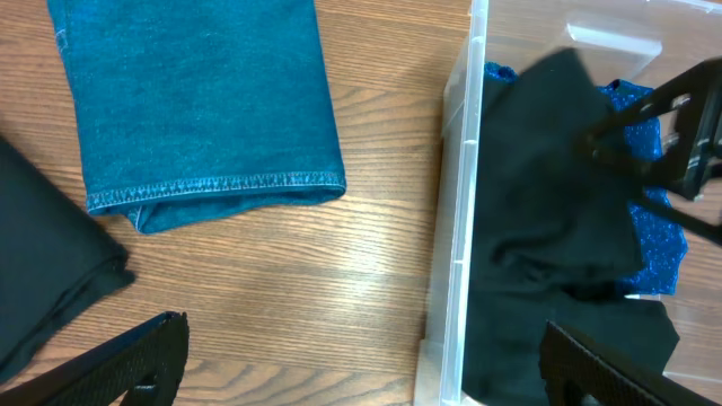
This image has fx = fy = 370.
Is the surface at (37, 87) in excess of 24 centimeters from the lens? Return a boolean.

true

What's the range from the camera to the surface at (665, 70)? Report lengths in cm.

35.3

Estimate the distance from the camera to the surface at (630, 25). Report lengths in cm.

31.0

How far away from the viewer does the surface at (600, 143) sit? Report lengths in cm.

23.4

